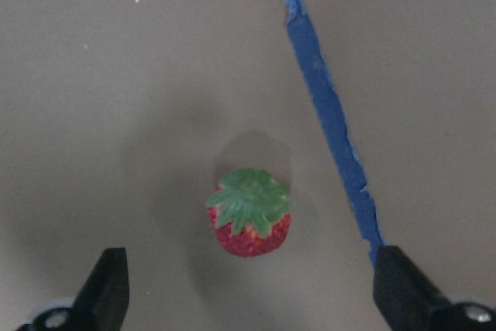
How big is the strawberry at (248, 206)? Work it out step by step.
True size ≈ 3.2 cm
Edges: (239, 170), (260, 254)
Size in pixels = √((260 - 239)² + (254 - 170)²) = 87 px
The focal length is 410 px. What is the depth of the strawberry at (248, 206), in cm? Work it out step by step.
Depth = focal length × true size / size in pixels = 410 × 3.2 / 87 = 15.1 cm
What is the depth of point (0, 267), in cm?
18.0
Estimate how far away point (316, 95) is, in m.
0.159
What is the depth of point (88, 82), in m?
0.155
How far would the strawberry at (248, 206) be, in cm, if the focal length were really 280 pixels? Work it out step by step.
Depth = focal length × true size / size in pixels = 280 × 3.2 / 87 = 10.3 cm
